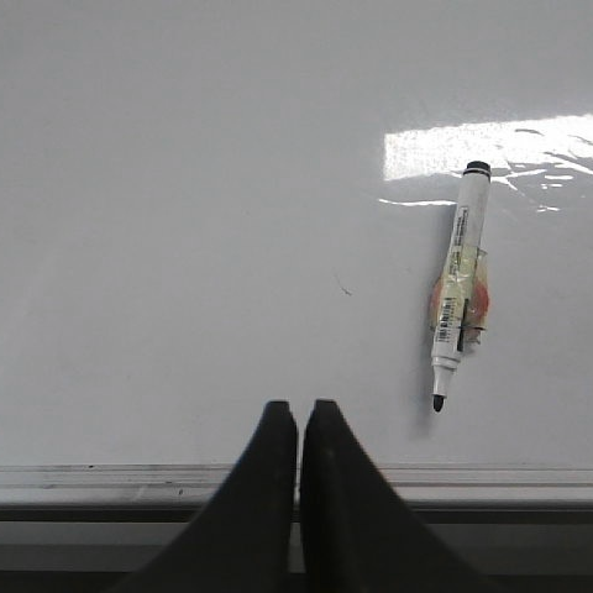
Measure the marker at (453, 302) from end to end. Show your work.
True size: about 13.8 cm
Edges: (437, 411), (476, 160)
Size in pixels = sqrt((476 - 437)^2 + (411 - 160)^2) = 254 px
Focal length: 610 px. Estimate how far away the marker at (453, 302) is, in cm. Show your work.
Depth = focal length * true size / size in pixels = 610 * 13.8 / 254 = 33.1 cm
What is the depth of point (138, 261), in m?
0.362
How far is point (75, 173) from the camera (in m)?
0.386
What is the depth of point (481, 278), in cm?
33.0
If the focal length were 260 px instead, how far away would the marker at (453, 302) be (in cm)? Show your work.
Depth = focal length * true size / size in pixels = 260 * 13.8 / 254 = 14.1 cm
